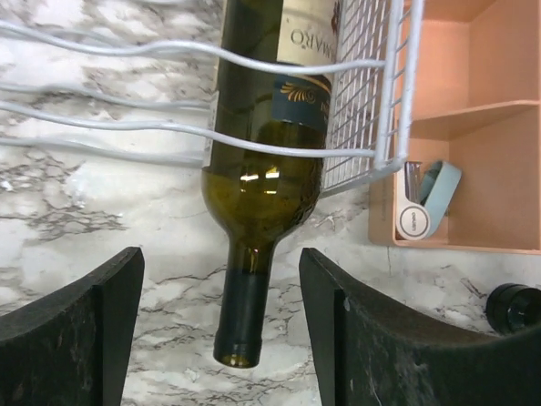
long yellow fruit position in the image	Not found
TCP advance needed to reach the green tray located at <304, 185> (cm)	No green tray visible
the tray located at <486, 167> left or right of hand	right
